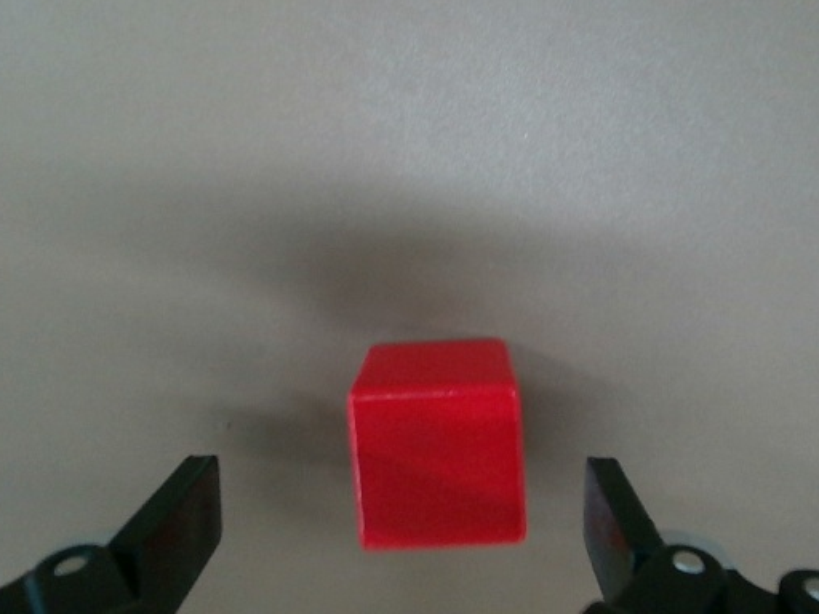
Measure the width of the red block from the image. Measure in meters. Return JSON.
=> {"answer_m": 0.048}
